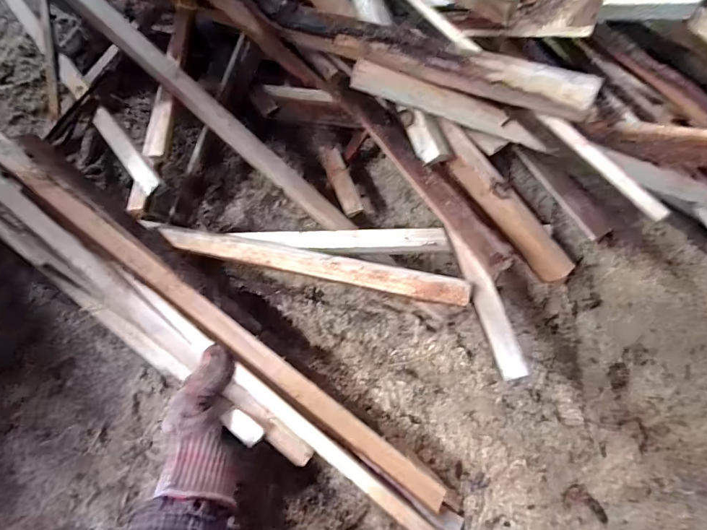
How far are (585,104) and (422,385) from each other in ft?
0.875

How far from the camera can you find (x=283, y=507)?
0.392m

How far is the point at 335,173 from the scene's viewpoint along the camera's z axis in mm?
402

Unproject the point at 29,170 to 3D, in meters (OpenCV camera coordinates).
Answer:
(-0.320, -0.094, 0.378)

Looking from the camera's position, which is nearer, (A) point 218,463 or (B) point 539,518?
(A) point 218,463

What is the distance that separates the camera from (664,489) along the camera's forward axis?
39.9 centimetres

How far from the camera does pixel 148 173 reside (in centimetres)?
36.4

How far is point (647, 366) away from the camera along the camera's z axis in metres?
0.441

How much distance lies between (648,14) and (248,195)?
1.318 feet

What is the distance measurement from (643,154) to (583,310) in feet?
0.573

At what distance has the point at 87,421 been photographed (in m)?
0.400

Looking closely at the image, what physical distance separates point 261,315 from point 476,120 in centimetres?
27.4

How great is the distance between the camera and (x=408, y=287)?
1.090 feet

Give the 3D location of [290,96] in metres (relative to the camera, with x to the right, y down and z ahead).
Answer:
(-0.064, -0.169, 0.406)

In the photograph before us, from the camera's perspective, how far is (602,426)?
426 mm

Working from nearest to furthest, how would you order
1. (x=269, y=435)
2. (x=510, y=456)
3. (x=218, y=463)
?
(x=218, y=463)
(x=269, y=435)
(x=510, y=456)

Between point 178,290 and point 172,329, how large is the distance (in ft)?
0.118

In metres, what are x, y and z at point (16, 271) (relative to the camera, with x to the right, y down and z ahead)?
(-0.391, 0.008, 0.441)

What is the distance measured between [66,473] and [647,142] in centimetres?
60.2

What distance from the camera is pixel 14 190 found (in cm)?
36.9

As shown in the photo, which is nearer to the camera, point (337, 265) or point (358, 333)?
point (337, 265)

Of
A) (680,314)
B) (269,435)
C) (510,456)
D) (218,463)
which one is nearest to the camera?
(218,463)
